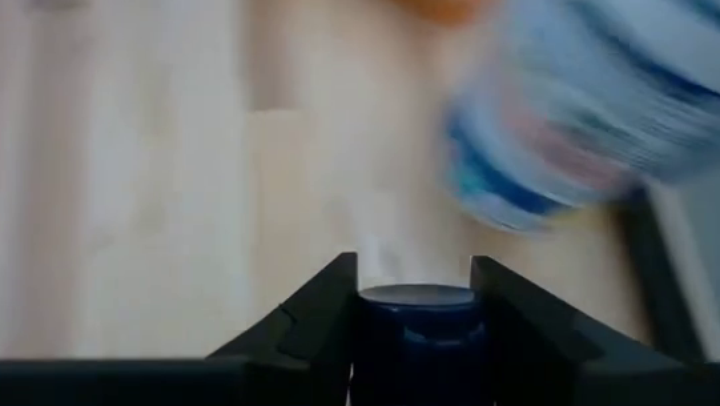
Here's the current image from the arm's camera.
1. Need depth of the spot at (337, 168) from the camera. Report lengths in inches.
10.6
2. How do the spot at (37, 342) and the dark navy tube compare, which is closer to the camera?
dark navy tube
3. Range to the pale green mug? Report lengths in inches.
Not in frame.
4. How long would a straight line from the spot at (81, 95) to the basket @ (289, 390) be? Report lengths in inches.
No basket in view.
